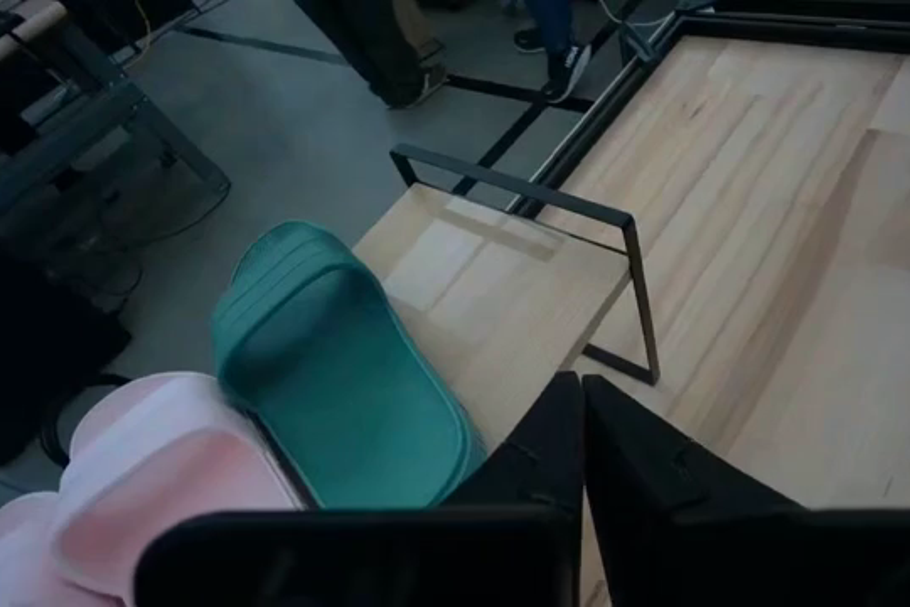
In a Ken Burns effect going from the teal slide at 322,368 to the pink slide at 169,456, does the view drift right or left? -> Left
If the robot exchanged the positions of the pink slide at 169,456 and the teal slide at 322,368, would the teal slide at 322,368 appear on the right or left of the pink slide at 169,456? -> Left
